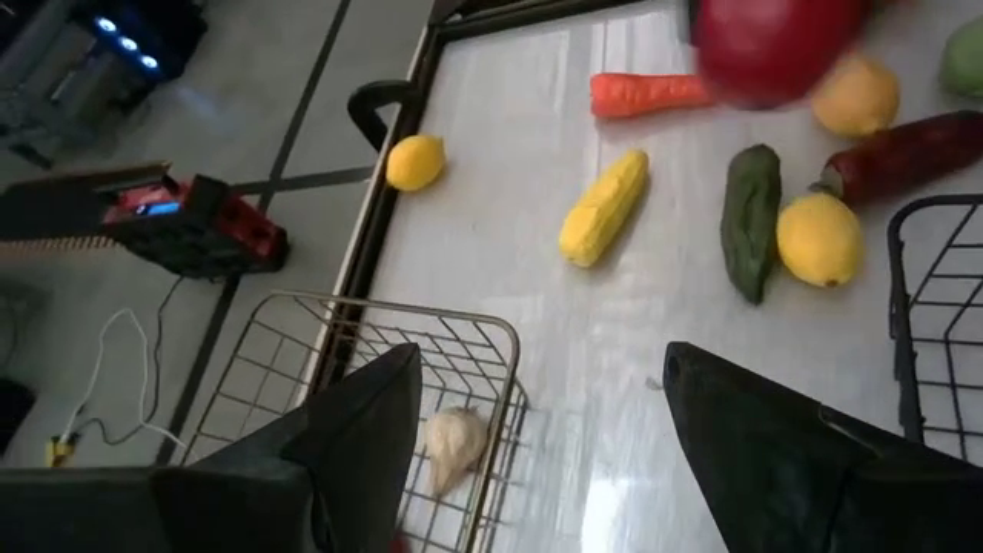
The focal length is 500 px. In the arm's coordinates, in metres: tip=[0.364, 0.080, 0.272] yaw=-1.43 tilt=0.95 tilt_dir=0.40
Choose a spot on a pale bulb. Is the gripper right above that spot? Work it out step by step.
Pale bulb: at (458, 440)
Spot straight below the gripper: (654, 517)
Offset right in the image ≈ -0.131 m
Offset up in the image ≈ 0.055 m
Image right, in the arm's axes = (cos(yaw), sin(yaw)) = (cos(-1.43), sin(-1.43)) = (0.140, -0.990)
Image up, in the arm's axes = (-sin(yaw), cos(yaw)) = (0.990, 0.140)
Move = offset right * image right + offset up * image up = -0.131 * (0.140, -0.990) + 0.055 * (0.990, 0.140) = (0.036, 0.137) m
New position = tip + move = (0.364, 0.080) + (0.036, 0.137) = (0.400, 0.217) m
Length of the move = sqrt(0.036^2 + 0.137^2) = 0.142 m
Lined up (within 0.02 m)? 0.142 >= 0.02, so no
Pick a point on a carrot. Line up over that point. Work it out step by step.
Carrot: at (653, 94)
Spot straight below the gripper: (654, 517)
Offset right in the image ≈ 0.062 m
Offset up in the image ≈ 0.351 m
Image right, in the arm's axes = (cos(yaw), sin(yaw)) = (cos(-1.43), sin(-1.43)) = (0.140, -0.990)
Image up, in the arm's axes = (-sin(yaw), cos(yaw)) = (0.990, 0.140)
Move = offset right * image right + offset up * image up = 0.062 * (0.140, -0.990) + 0.351 * (0.990, 0.140) = (0.356, -0.012) m
New position = tip + move = (0.364, 0.080) + (0.356, -0.012) = (0.720, 0.068) m
Length of the move = sqrt(0.356^2 + (-0.012)^2) = 0.356 m
Already lined up (within 0.02 m)? 0.356 >= 0.02, so no
